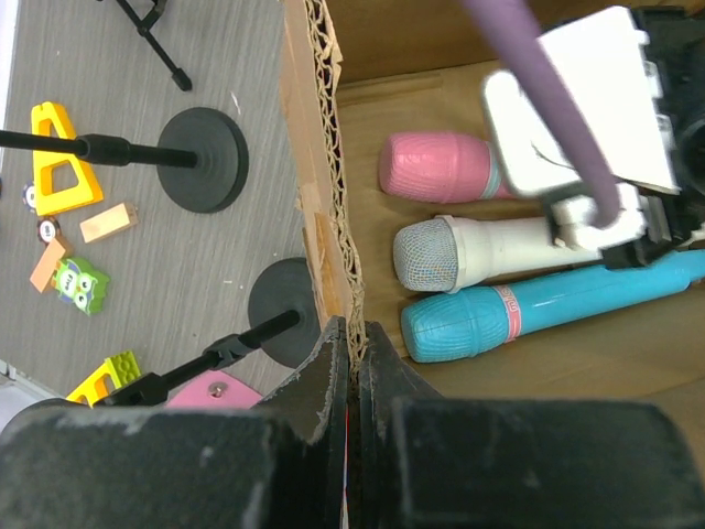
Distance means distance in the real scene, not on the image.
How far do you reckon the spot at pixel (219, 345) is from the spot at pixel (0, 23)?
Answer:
Best guess: 53.7 cm.
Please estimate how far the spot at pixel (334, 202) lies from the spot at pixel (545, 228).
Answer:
Somewhere around 22.7 cm.
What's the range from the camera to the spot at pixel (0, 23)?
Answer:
58.6 cm or so.
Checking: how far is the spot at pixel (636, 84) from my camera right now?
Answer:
The depth is 15.0 cm.
